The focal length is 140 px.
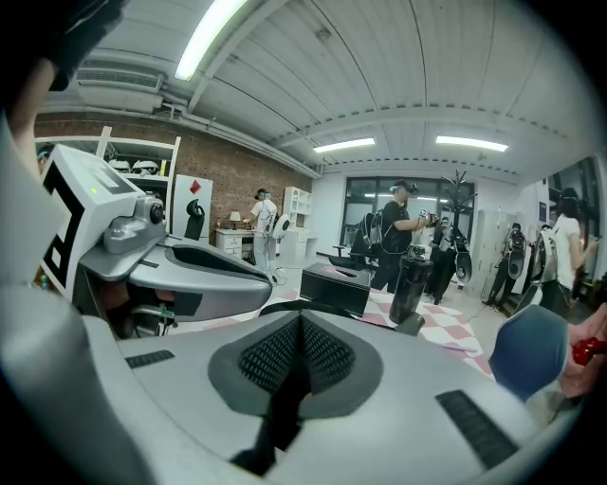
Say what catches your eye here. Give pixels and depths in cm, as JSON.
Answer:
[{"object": "hair dryer", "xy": [411, 325], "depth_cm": 26.6}]

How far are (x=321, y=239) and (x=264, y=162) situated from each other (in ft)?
8.901

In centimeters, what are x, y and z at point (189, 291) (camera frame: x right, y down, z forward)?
(-6.6, 3.0, 6.9)

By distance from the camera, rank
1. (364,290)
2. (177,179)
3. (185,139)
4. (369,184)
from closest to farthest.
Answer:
1. (364,290)
2. (177,179)
3. (185,139)
4. (369,184)

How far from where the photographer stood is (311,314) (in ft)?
0.318

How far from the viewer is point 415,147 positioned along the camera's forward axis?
2198mm

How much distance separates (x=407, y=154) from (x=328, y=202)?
2485mm

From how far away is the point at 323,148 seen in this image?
2.500 meters

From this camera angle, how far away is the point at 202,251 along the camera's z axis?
0.124m

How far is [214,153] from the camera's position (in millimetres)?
2296

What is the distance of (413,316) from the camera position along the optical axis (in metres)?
0.276

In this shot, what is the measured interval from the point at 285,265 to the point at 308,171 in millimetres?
2732

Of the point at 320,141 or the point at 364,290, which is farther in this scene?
the point at 320,141

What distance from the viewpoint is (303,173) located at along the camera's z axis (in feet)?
14.102

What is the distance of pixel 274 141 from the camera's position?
295.7cm

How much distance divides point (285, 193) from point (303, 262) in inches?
75.53

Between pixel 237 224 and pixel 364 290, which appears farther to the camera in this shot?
pixel 237 224

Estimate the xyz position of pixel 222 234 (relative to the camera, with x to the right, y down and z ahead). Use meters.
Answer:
(-1.382, -0.106, 2.308)
